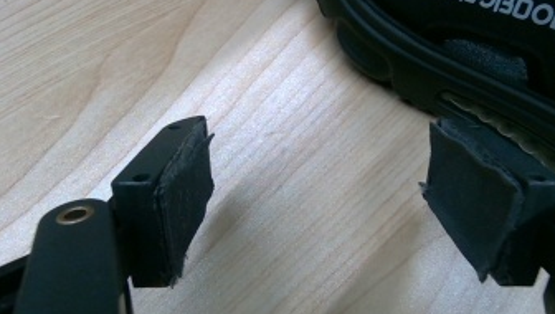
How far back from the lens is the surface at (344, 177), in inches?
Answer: I'd say 4.6 inches.
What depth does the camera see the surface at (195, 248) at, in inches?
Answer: It's about 4.3 inches away.
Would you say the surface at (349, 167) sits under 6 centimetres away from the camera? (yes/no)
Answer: no
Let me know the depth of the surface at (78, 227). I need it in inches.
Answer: Looks like 2.5 inches.
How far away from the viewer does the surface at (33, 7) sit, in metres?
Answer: Looks like 0.152 metres.
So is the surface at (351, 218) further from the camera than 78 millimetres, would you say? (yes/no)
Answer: yes
